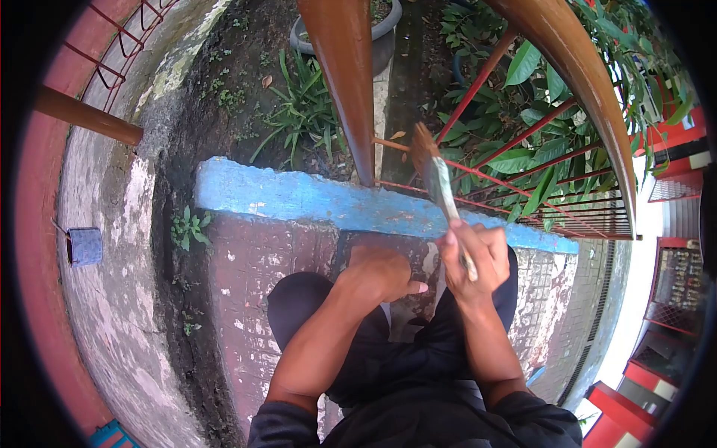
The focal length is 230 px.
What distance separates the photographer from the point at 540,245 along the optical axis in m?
1.135

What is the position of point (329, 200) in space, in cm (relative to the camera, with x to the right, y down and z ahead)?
(-9.9, -5.8, 59.8)

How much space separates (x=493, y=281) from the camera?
231mm

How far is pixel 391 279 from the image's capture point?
0.907ft

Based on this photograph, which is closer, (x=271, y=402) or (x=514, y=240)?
(x=271, y=402)

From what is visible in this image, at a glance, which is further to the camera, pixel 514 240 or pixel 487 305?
pixel 514 240

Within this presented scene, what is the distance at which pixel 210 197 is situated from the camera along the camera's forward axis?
0.474m

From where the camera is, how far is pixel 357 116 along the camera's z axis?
0.810 feet

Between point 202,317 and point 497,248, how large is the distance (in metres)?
0.699

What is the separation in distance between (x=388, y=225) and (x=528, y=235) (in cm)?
91.5

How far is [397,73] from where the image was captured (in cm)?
125.4

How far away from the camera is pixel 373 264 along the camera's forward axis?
27.9cm

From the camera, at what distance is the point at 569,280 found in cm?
164.2

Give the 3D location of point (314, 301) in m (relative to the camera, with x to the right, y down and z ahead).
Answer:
(-0.088, 0.132, 0.360)

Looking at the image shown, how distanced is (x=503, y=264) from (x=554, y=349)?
9.526ft

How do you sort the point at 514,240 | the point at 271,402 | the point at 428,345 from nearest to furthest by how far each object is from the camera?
the point at 271,402
the point at 428,345
the point at 514,240

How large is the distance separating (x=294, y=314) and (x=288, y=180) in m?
0.339

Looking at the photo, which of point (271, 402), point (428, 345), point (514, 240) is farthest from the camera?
point (514, 240)

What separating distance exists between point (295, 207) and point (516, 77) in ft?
1.798

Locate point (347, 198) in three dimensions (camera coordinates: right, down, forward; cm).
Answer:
(-5.4, -6.3, 61.8)

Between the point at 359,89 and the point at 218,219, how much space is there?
540mm

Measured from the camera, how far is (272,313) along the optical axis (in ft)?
1.177
